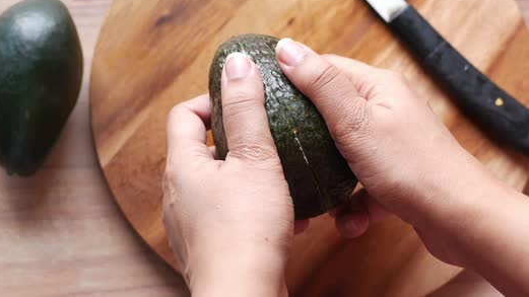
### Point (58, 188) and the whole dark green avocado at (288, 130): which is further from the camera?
point (58, 188)

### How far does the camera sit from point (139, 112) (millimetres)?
approximately 512 millimetres

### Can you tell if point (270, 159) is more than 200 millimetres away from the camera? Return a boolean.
true

